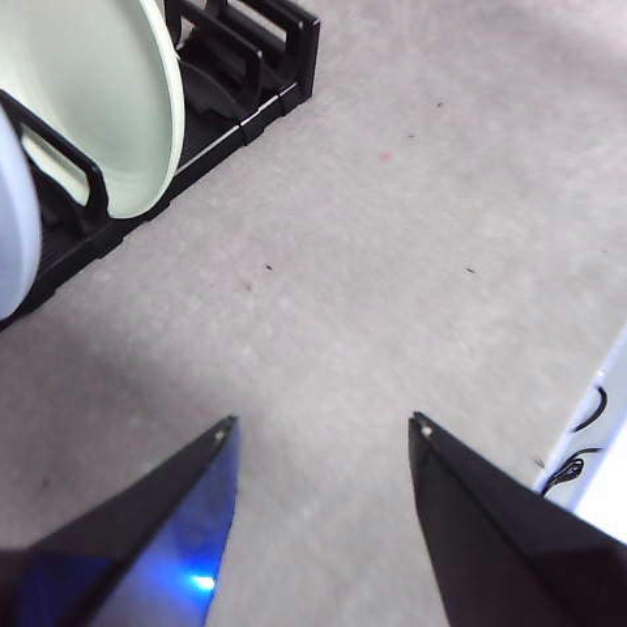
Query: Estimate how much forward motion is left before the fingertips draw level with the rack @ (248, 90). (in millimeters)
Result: About 426 millimeters.
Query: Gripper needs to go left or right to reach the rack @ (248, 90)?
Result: Hmm, left.
